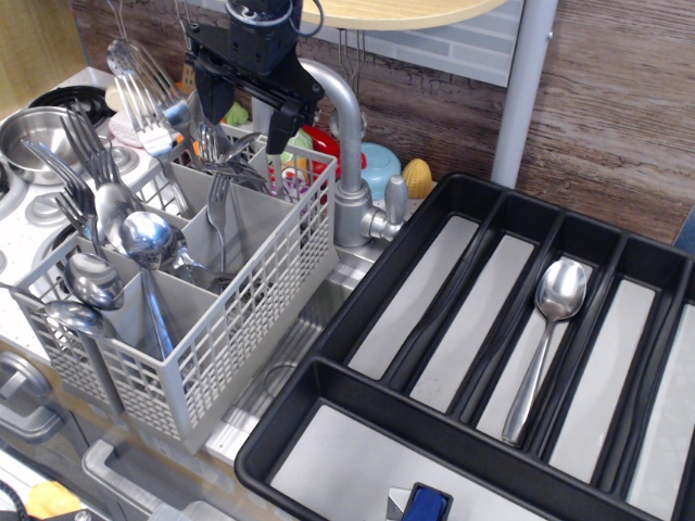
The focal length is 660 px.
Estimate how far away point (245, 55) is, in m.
0.419
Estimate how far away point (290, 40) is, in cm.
43.6
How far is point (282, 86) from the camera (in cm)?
42.8
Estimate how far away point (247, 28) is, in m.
0.389
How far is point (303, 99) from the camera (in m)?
0.443
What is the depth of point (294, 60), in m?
0.441
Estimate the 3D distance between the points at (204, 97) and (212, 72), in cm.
2.3
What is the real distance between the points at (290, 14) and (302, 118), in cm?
7.3
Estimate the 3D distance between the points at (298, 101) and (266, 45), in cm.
4.6
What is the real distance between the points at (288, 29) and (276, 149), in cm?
8.5
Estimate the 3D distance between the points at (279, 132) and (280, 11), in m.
0.086
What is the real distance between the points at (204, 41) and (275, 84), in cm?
5.6
